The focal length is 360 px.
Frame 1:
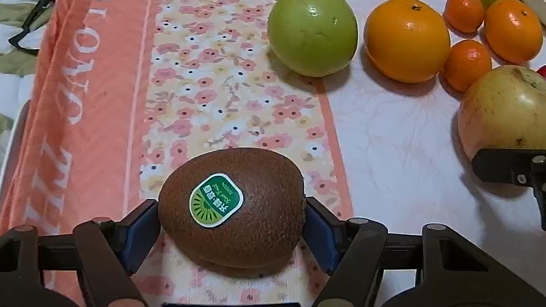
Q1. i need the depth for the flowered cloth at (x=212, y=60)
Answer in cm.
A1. 23.0 cm

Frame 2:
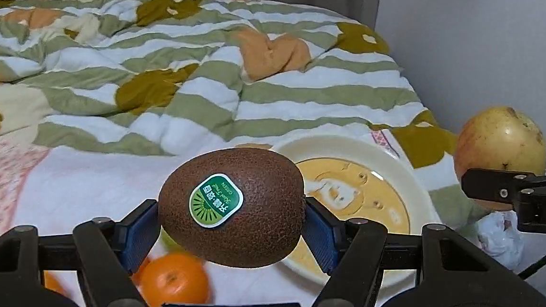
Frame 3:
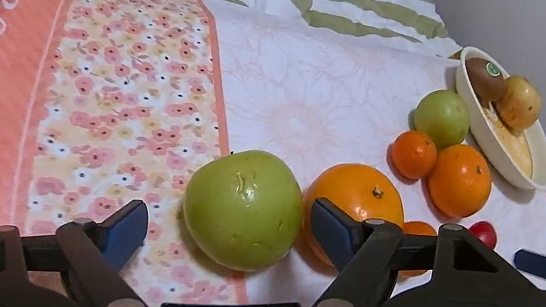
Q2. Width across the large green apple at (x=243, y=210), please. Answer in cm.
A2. 5.3 cm

